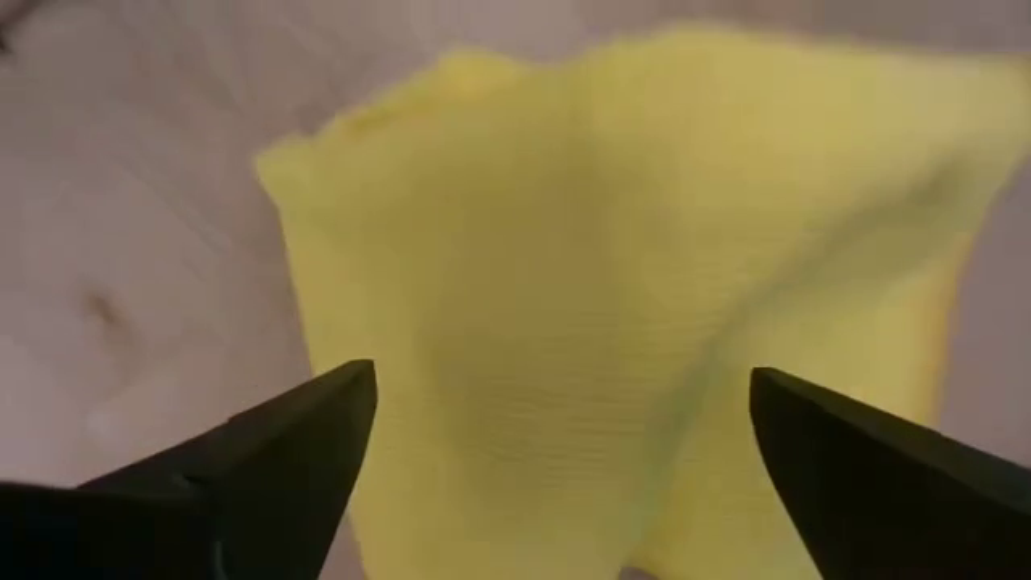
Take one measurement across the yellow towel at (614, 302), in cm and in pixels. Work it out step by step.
Real size ≈ 20.1 cm
Edge pixels: (300, 302), (949, 302)
Size in pixels = 949 - 300 = 649 px
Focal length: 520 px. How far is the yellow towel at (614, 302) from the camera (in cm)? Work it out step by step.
Distance from the camera = focal length × real size / size in pixels = 520 × 20.1 / 649 = 16.1 cm
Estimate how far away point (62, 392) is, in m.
0.158
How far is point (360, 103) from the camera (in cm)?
15.0
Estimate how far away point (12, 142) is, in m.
0.149
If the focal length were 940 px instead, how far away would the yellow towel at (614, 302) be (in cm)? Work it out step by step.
Distance from the camera = focal length × real size / size in pixels = 940 × 20.1 / 649 = 29.1 cm
